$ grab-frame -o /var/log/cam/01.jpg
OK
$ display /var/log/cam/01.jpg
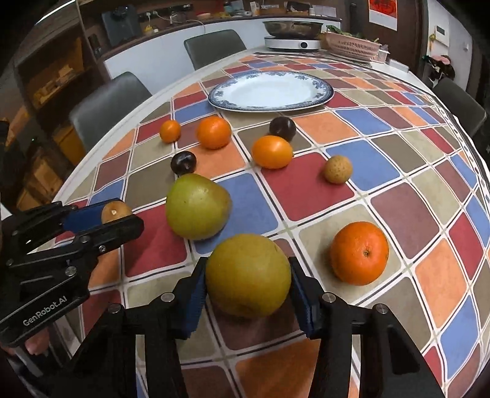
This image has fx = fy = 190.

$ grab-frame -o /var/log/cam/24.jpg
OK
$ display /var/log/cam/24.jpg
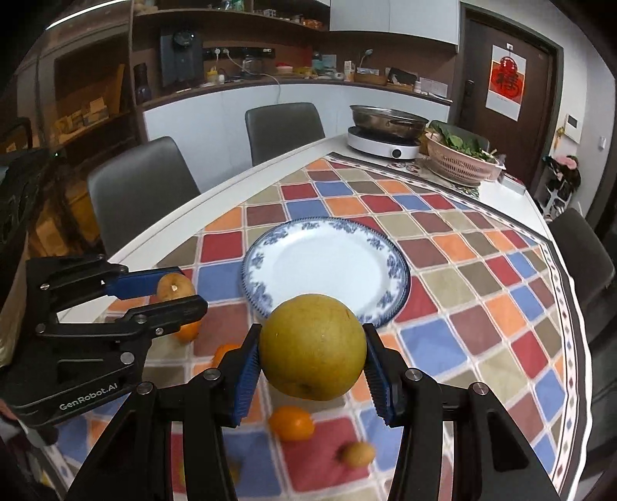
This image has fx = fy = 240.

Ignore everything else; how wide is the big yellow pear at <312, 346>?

4.5 centimeters

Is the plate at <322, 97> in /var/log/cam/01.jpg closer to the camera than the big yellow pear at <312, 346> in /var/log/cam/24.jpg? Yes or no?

no

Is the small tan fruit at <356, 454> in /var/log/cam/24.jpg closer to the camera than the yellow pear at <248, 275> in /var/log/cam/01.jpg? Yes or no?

no

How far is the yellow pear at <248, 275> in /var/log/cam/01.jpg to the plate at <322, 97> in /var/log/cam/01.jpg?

27.9 centimeters

